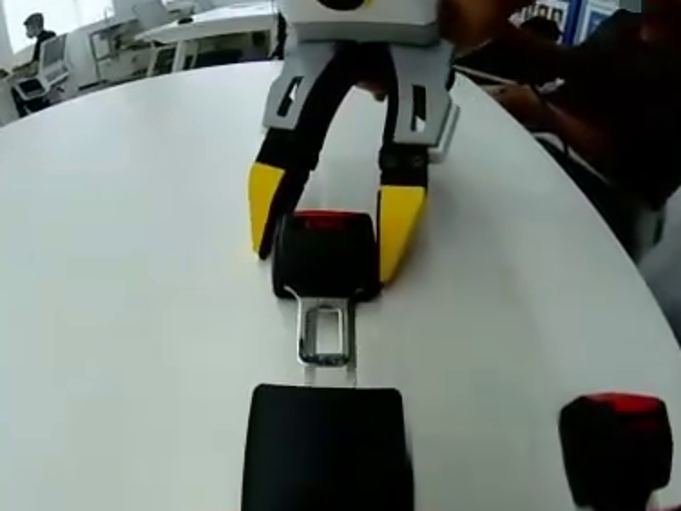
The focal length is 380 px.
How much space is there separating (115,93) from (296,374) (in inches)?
24.13

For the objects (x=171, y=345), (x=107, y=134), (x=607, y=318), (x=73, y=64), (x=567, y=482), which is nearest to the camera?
(x=567, y=482)

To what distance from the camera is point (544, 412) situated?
14.5 cm

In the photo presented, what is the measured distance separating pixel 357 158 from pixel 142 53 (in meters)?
4.24

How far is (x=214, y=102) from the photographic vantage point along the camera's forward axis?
40.9 centimetres

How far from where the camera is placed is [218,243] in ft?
0.69

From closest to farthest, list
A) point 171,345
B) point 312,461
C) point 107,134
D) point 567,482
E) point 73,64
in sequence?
point 312,461 → point 567,482 → point 171,345 → point 107,134 → point 73,64

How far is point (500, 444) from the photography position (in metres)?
0.13

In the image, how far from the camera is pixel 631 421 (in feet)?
0.36

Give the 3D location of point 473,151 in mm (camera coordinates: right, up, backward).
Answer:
(120, 99, -327)

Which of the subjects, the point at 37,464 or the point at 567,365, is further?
the point at 567,365

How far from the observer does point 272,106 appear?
206 millimetres

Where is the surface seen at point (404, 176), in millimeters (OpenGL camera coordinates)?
(31, 39, -182)

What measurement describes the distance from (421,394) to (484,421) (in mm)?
30

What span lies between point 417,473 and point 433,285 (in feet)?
0.33

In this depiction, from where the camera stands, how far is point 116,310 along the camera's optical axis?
172 millimetres

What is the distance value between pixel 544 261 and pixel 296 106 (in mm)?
174

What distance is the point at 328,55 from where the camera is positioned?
0.659ft

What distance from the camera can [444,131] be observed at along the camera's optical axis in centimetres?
18.2

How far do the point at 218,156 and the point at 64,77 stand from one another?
4421 millimetres

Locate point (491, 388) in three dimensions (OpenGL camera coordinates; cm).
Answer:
(6.8, -5.6, -15.3)

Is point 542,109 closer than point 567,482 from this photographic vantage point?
No
